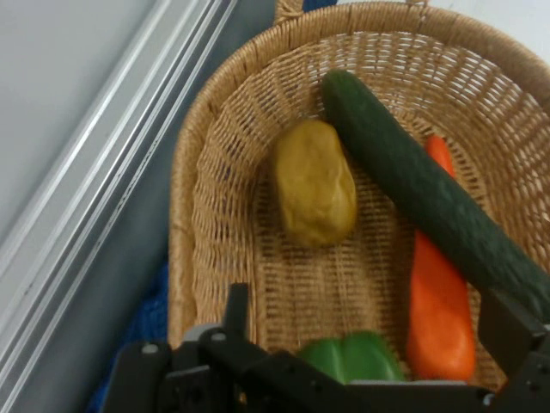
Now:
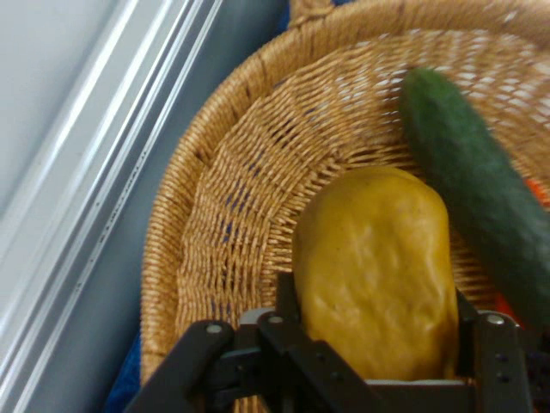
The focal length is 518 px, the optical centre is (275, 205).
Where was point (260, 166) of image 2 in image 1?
[252, 127]
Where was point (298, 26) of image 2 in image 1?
[279, 23]
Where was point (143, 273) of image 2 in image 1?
[172, 177]
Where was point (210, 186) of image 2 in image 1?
[217, 133]
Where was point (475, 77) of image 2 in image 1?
[405, 67]
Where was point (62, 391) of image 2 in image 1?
[76, 340]
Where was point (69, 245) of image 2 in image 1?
[95, 205]
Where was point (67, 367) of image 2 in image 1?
[82, 320]
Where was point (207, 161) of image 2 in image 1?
[215, 113]
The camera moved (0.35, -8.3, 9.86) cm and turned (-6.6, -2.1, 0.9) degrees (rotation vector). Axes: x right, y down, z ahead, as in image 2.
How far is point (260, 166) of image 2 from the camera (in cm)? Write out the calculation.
In image 1: (252, 127)
Lens distortion: small
Corrected for the turn = (252, 127) rotated by (6.6, 2.1, -0.9) degrees = (269, 65)
Parallax in y = 65 - 166 = -101 px
Pixels from centre = 65 - 205 = -140 px
Depth = (focal length * move down - pixels from centre * move ahead) / parallax = (518 * (-8.3) - (-140) * 9.86) / (-101) = (-4299.4 - (-1380.4)) / (-101) = -2919 / (-101) = 28.9 cm
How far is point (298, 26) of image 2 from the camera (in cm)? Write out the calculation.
In image 1: (279, 23)
Lens distortion: small
Corrected for the turn = (279, 23) rotated by (6.6, 2.1, -0.9) degrees = (295, -48)
Parallax in y = -48 - 26 = -74 px
Pixels from centre = -48 - 205 = -253 px
Depth = (focal length * move down - pixels from centre * move ahead) / parallax = (518 * (-8.3) - (-253) * 9.86) / (-74) = (-4299.4 - (-2494.58)) / (-74) = -1804.82 / (-74) = 24.4 cm
